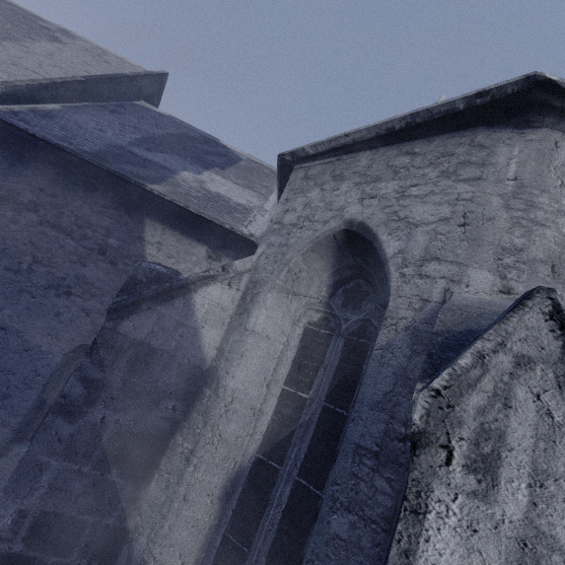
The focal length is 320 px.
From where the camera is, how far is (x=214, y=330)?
3.48m

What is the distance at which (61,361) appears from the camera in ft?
19.5

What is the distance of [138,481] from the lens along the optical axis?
9.96ft

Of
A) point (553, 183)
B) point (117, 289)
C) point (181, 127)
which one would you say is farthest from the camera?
point (181, 127)

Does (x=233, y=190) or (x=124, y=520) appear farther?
(x=233, y=190)

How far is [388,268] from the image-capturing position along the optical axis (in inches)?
103

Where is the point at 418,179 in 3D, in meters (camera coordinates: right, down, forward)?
(1.26, -0.95, 2.90)

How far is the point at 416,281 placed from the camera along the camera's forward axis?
2411 millimetres

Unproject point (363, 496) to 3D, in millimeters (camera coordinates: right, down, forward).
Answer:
(492, 1299, 1913)

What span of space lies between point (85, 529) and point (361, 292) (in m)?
3.34

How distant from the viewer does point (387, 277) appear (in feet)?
8.60

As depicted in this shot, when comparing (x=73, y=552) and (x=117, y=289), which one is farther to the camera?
(x=117, y=289)

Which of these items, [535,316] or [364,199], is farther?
[364,199]

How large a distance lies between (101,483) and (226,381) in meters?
1.43

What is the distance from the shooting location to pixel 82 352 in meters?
6.13

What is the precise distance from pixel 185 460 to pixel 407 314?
2.38 meters

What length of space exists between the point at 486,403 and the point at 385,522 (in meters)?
1.30

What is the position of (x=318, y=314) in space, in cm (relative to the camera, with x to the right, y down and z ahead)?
(40, 34, 342)

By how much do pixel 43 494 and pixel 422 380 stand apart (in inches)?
133

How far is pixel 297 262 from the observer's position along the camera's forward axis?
336cm

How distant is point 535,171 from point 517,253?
78cm

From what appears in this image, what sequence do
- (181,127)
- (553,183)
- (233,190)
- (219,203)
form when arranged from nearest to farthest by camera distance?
(553,183) → (219,203) → (233,190) → (181,127)

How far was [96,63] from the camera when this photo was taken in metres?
10.4
